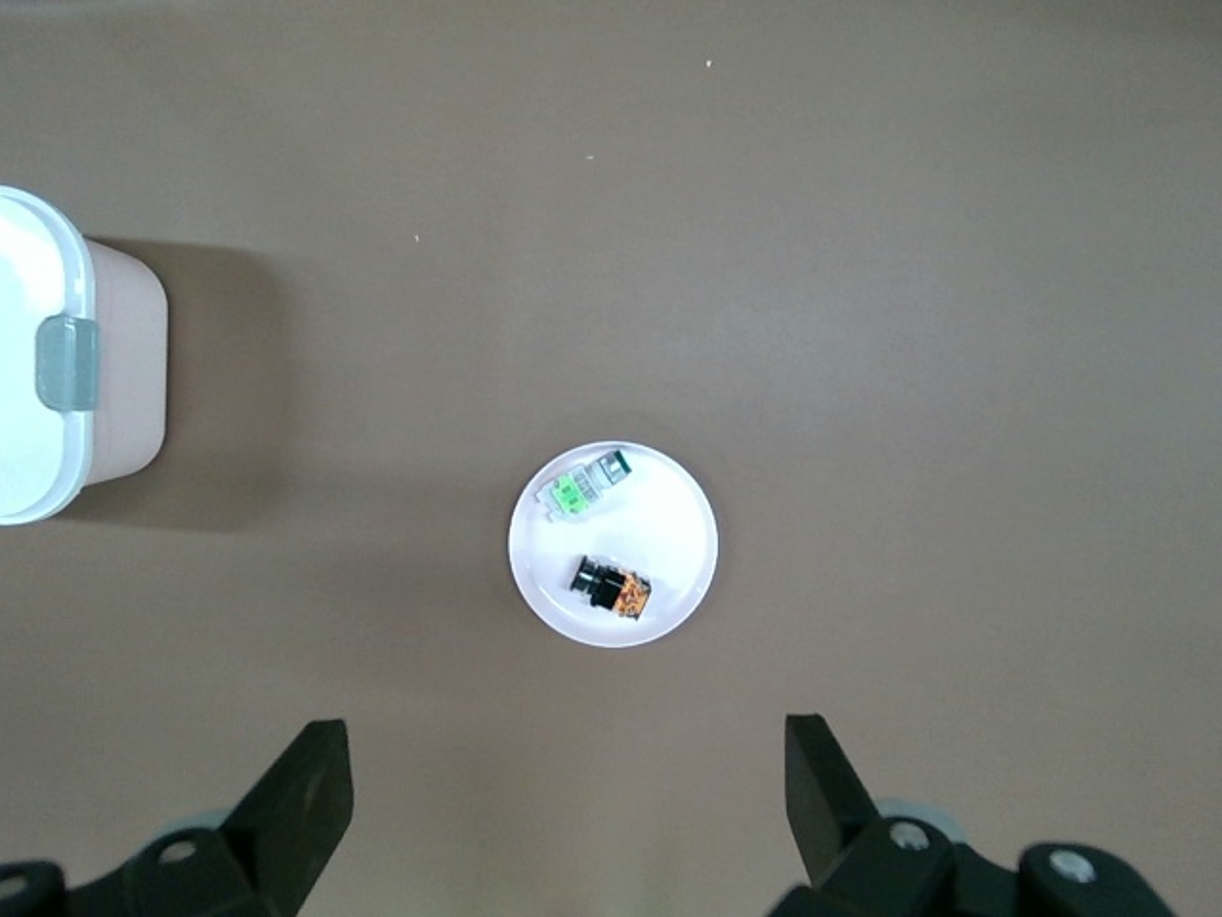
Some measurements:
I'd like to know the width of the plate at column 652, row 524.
~185 mm
